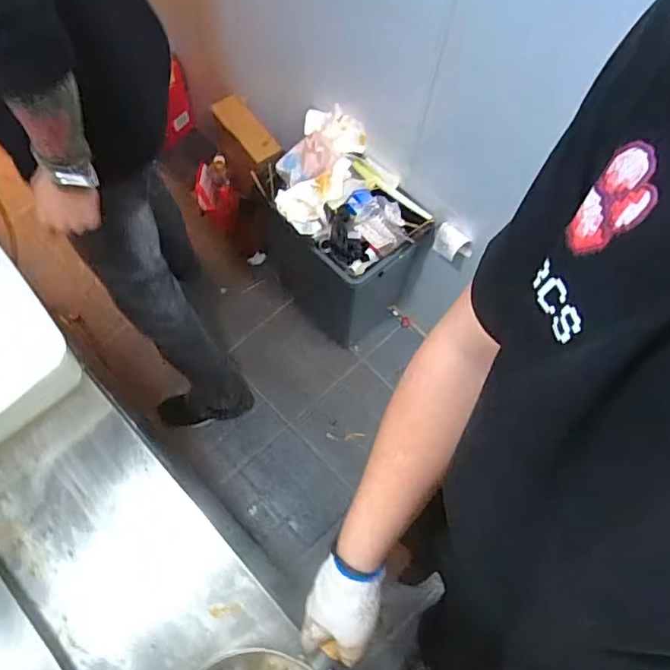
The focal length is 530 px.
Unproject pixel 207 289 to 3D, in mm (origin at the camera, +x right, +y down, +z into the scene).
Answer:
(-393, -135, 1604)

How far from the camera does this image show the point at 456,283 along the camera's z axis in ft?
4.281

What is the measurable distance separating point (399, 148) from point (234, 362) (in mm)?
697

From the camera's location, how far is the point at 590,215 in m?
0.302

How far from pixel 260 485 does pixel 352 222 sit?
2.414 ft

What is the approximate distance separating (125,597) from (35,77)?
0.620 metres

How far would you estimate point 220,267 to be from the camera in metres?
1.627

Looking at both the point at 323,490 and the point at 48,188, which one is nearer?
the point at 48,188

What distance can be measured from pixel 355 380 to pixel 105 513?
946mm

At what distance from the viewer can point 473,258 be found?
4.054 ft

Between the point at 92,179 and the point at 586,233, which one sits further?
the point at 92,179

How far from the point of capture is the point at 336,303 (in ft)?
5.112

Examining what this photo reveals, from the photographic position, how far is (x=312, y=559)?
52.38 inches

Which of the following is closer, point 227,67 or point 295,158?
point 295,158

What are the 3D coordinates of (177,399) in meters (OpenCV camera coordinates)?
(-0.455, 0.189, 1.465)

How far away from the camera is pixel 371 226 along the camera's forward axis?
4.114 ft

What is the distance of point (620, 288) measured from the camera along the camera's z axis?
28.7cm

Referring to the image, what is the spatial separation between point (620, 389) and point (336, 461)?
1.254 m

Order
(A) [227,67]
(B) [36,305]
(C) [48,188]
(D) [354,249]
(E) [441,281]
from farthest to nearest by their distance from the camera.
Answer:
(A) [227,67]
(E) [441,281]
(D) [354,249]
(C) [48,188]
(B) [36,305]

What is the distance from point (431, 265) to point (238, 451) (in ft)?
2.361

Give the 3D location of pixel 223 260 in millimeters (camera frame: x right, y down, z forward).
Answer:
(-347, -223, 1630)

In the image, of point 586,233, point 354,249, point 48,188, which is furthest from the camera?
point 354,249

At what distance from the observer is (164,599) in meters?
0.636
